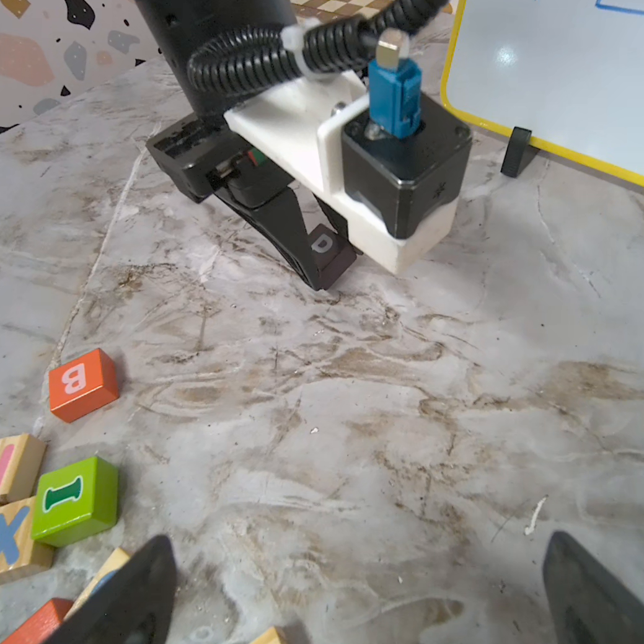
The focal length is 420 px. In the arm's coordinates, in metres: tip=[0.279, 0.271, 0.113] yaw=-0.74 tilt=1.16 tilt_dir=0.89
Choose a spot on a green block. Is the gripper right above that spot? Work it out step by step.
Green block: at (77, 492)
Spot straight below the gripper: (389, 615)
Error right in the picture ≈ -0.143 m
Error up in the picture ≈ 0.043 m
Picture right, in the arm's axes = (cos(yaw), sin(yaw)) = (cos(-0.74), sin(-0.74)) = (0.738, -0.674)
Picture up, in the arm's axes = (-sin(yaw), cos(yaw)) = (0.674, 0.738)
Move = error right * picture right + error up * picture up = -0.143 * (0.738, -0.674) + 0.043 * (0.674, 0.738) = (-0.077, 0.128) m
Goal = tip + move = (0.279, 0.271) + (-0.077, 0.128) = (0.202, 0.399) m
Length of the move = sqrt((-0.077)^2 + 0.128^2) = 0.149 m
Lined up (within 0.02 m)? 0.149 >= 0.02, so no
